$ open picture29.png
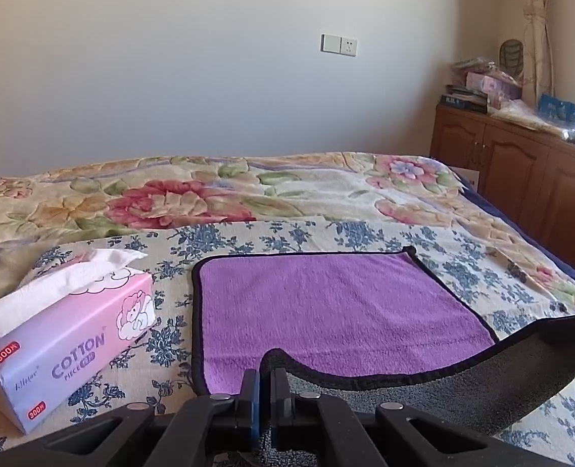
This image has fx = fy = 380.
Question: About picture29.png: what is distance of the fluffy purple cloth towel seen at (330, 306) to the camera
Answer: 349 millimeters

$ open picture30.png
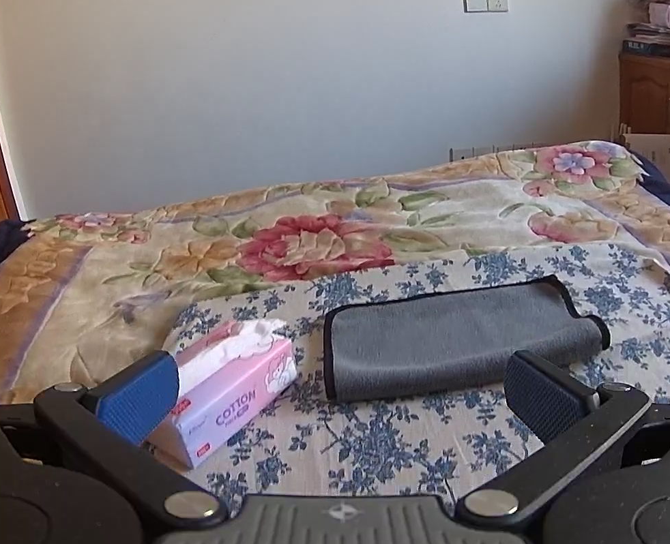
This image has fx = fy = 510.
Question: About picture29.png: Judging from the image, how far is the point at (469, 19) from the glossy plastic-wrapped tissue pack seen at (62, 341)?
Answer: 2164 millimeters

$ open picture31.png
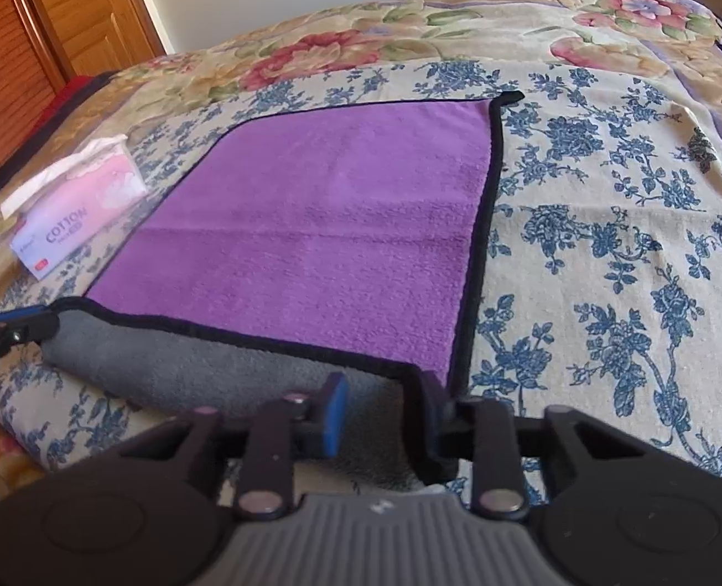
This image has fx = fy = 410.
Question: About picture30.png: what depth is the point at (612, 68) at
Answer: 1649 millimeters

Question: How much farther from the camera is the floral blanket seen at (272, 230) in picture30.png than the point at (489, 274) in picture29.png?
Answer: 458 millimeters

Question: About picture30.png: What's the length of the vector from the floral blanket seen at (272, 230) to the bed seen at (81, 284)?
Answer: 358 millimeters

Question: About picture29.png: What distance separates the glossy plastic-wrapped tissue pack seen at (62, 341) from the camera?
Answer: 200 millimeters

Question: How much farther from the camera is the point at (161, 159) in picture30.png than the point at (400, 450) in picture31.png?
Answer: 1612 millimeters

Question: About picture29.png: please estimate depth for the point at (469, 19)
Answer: 1592 millimeters

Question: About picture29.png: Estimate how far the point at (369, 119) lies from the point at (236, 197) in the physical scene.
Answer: 1221 millimeters

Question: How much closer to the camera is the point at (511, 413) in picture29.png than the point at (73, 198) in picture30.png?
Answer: 1590 millimeters

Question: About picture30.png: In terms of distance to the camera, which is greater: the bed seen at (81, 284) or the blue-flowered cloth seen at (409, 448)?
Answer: the bed

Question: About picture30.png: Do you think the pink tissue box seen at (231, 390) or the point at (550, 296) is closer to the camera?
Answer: the pink tissue box seen at (231, 390)

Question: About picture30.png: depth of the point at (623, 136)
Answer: 1556 millimeters

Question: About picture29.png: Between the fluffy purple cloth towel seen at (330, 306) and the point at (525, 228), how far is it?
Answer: 1273 millimeters

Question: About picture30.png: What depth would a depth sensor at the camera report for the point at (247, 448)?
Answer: 423 millimeters

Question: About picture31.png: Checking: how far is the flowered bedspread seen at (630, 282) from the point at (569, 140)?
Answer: 140 millimeters

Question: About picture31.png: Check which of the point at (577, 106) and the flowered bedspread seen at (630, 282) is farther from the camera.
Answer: the point at (577, 106)

